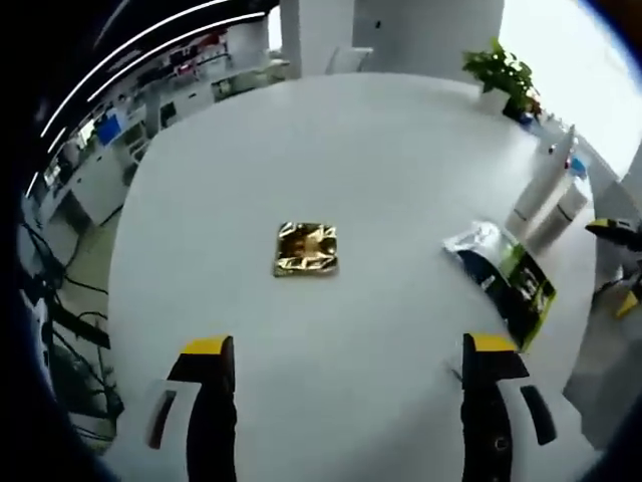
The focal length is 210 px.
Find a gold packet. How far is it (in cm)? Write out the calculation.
Pixel: (306, 245)
Edge pixels: (277, 249), (335, 249)
Apparent span = 335 − 277 = 58 px
True span ≈ 6.1 cm
Depth = focal length × true span ÷ apparent span = 210 × 6.1 ÷ 58 = 22.1 cm
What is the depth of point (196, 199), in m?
0.26
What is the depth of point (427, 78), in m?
0.90
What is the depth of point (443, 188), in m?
0.28
